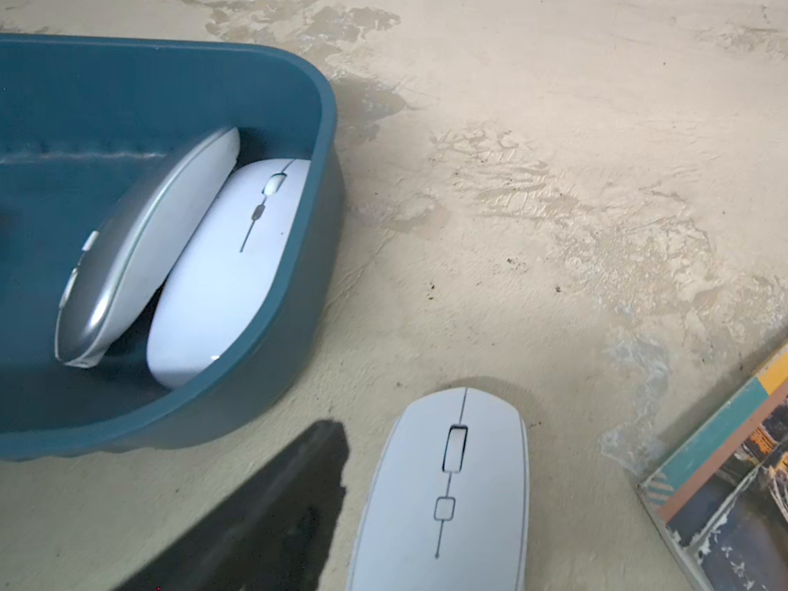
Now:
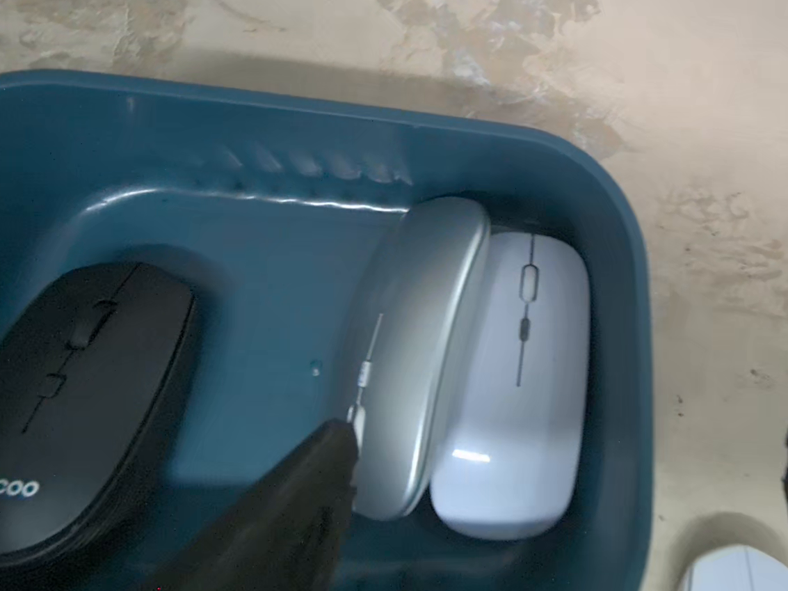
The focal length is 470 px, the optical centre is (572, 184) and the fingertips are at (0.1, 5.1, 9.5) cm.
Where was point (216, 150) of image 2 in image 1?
[15, 105]
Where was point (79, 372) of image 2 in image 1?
out of view
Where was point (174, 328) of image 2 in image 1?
out of view
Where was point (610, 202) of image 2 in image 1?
[318, 94]
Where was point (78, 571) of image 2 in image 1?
out of view
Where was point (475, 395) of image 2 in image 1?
[198, 261]
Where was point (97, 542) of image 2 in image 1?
out of view
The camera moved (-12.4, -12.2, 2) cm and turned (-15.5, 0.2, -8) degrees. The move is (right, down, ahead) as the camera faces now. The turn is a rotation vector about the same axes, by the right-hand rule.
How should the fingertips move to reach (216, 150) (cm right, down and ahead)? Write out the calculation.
Match in image 1: (15, 105)
Lens distortion: small
Corrected for the turn = (15, 105) rotated by (15.5, -0.2, 8) degrees = (-26, -126)
Shift in y = -126 - 150 = -276 px
Pixels from centre = -126 - 184 = -310 px
Depth = (focal length * move down - pixels from centre * move ahead) / shift = (470 * (-12.2) - (-310) * 2) / (-276) = (-5734 - (-620)) / (-276) = -5114 / (-276) = 18.5 cm
Right of the camera = (x - centre x) * depth / focal length = (216 - 572) * 18.5 / 470 = -14.0 cm
Down from the camera = (y - centre y) * depth / focal length = (150 - 184) * 18.5 / 470 = -1.3 cm
From the fingertips = (right, down, depth) - fingertips = (-14.0, -1.3, 18.5) - (0.1, 5.1, 9.5) = (-14.1, -6.4, 9.0) cm
If I closed now, would that point be between the fingertips? no
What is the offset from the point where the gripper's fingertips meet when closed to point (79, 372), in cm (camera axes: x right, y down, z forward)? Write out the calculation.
Match in image 1: out of view, so can't triangulate
Depth by eye ≈ 15.9 cm
Right of the camera ≈ -16.7 cm
Down from the camera ≈ 5.9 cm
From the fingertips = (right, down, depth) - fingertips = (-16.7, 5.9, 15.9) - (0.1, 5.1, 9.5) = (-16.8, 0.8, 6.4) cm
If I closed now, would that point be between the fingertips? no
